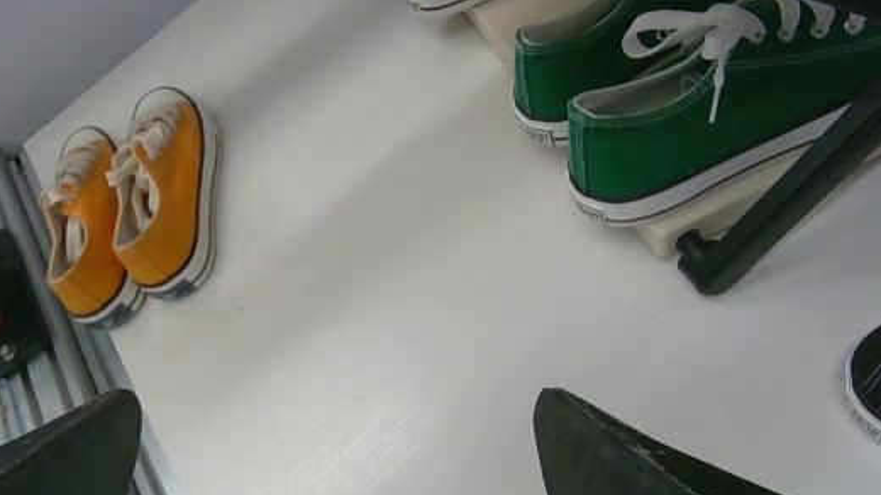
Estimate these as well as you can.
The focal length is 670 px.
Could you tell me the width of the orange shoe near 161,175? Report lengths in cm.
7.8 cm
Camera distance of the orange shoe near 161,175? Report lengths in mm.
548 mm
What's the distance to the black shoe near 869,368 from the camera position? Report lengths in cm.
30.1 cm
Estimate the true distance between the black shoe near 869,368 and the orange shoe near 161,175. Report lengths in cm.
48.7 cm
